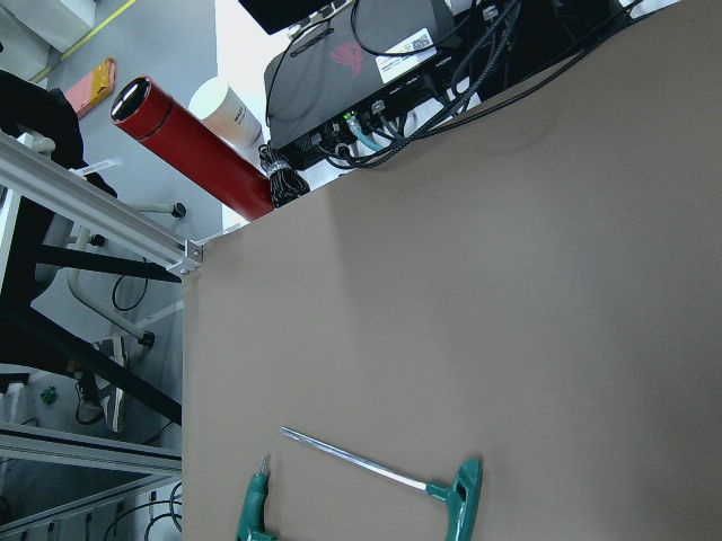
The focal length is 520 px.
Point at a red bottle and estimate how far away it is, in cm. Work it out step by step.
Pixel: (192, 147)
Endpoints: (179, 170), (211, 132)
Apparent size = sqrt((211 - 179)**2 + (170 - 132)**2) = 50 px
True size ~ 6.0 cm
Depth = focal length * true size / apparent size = 520 * 6.0 / 50 = 62.4 cm
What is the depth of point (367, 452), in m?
0.439
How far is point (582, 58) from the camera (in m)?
0.490
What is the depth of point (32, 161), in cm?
47.0
